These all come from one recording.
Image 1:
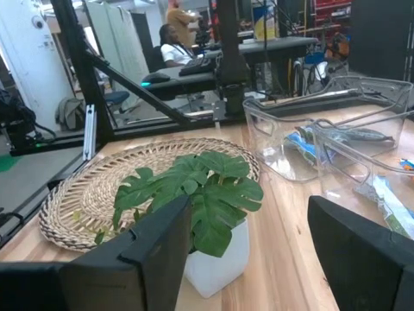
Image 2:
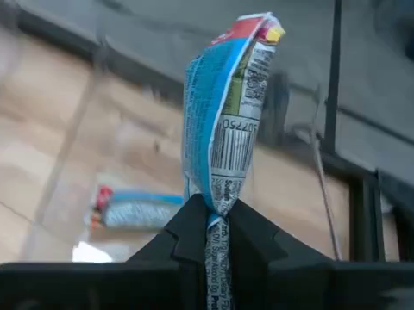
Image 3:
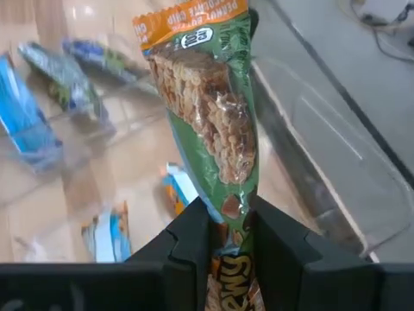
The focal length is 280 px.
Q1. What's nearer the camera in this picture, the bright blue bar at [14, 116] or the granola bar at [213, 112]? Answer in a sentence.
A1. Of the bright blue bar at [14, 116] and the granola bar at [213, 112], the shallower in depth is the granola bar.

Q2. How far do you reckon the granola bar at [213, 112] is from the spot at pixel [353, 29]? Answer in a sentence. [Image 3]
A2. From the granola bar at [213, 112] to the spot at pixel [353, 29] it is 2.86m.

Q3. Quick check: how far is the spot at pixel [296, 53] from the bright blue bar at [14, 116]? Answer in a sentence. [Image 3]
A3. Measured point to point, the spot at pixel [296, 53] and the bright blue bar at [14, 116] are 2.11m apart.

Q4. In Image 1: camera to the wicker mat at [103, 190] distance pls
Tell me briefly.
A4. The depth of the wicker mat at [103, 190] is 0.52m.

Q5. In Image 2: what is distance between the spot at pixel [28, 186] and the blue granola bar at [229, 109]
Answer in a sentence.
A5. The actual distance between the spot at pixel [28, 186] and the blue granola bar at [229, 109] is close to 0.21m.

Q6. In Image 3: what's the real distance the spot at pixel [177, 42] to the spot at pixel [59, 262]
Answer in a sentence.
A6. The spot at pixel [59, 262] lies at a distance from the spot at pixel [177, 42] of about 0.21m.

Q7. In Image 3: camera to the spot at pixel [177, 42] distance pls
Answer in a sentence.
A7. The z-distance from the camera to the spot at pixel [177, 42] is 0.09m.

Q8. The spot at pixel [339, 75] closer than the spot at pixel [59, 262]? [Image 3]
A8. no

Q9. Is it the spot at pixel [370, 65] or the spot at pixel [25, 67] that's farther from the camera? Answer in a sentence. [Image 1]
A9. Comparing how far the spot at pixel [370, 65] and the spot at pixel [25, 67] are from the camera, the farther is the spot at pixel [370, 65].

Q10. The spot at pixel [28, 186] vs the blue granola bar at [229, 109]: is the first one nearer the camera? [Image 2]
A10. no

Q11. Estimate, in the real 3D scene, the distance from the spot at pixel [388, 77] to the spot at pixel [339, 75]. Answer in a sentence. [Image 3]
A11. The Euclidean distance from the spot at pixel [388, 77] to the spot at pixel [339, 75] measures 0.46m.

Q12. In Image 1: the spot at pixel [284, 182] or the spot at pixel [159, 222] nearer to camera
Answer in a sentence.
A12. Depth-wise, of the spot at pixel [284, 182] and the spot at pixel [159, 222], the nearer is the spot at pixel [159, 222].

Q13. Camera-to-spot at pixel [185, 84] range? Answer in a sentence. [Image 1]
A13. The distance from the camera to the spot at pixel [185, 84] is 1.24m.

